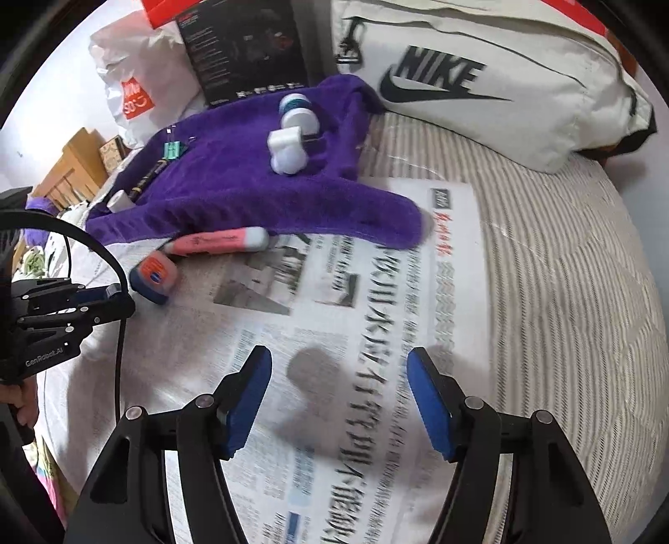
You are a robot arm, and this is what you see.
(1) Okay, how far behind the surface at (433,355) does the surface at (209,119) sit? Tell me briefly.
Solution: Around 15.6 cm, I think.
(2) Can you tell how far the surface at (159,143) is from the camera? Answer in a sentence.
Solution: It's roughly 28.9 cm from the lens.
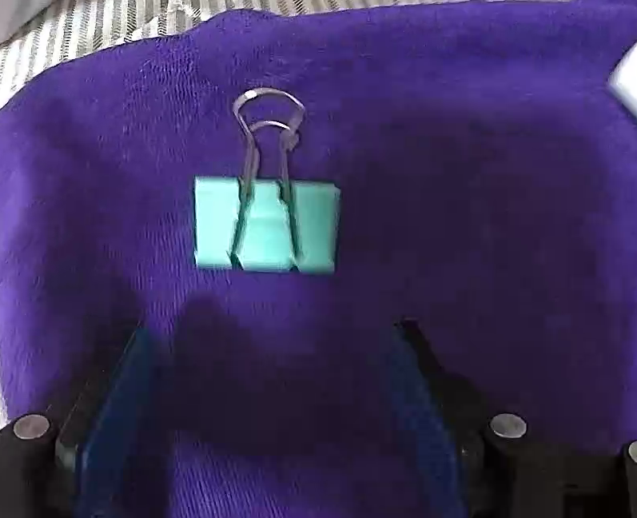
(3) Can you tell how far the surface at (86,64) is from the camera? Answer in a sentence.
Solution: It's roughly 13.6 cm from the lens.
